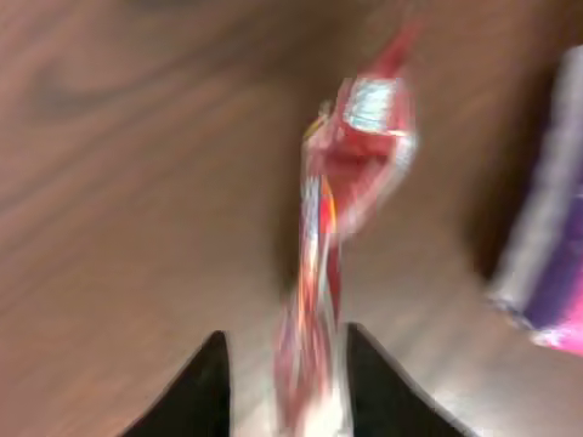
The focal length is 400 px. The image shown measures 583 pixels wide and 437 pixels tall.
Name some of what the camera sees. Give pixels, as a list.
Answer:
- red snack packet (346, 208)

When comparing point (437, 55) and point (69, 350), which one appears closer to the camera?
point (437, 55)

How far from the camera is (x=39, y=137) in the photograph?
0.721ft

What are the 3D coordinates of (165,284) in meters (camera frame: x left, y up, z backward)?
(0.073, -0.038, -0.225)

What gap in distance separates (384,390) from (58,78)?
23.6 centimetres

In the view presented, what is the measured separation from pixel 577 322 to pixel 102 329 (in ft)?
0.789

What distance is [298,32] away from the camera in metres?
0.206

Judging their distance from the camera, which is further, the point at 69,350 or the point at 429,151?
the point at 69,350

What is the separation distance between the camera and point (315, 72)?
0.207m

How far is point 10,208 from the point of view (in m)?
0.225

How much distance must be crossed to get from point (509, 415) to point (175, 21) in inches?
11.13

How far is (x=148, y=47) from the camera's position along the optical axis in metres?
0.211

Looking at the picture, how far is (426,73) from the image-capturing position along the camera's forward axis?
0.204m

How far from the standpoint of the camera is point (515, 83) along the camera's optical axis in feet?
0.664

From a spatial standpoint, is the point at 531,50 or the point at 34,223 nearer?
the point at 531,50

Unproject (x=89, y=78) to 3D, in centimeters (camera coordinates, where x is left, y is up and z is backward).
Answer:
(11.3, 7.9, -21.5)

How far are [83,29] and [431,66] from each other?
0.189 meters

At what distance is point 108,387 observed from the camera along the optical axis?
234 mm
